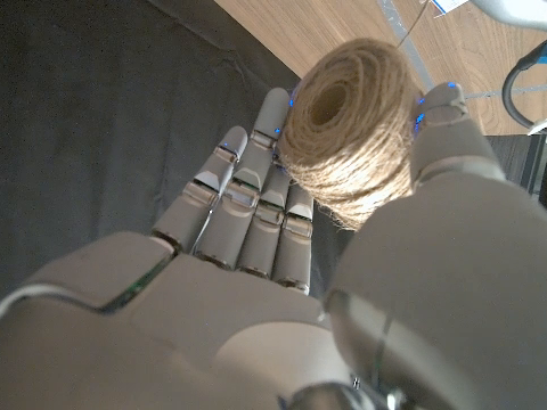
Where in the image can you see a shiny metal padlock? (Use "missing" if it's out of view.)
missing
I want to know how far the ball is from the camera. Round it. (Use "missing" if it's out of view.)
Its depth is about 10 cm.
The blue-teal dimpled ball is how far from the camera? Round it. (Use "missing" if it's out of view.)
missing
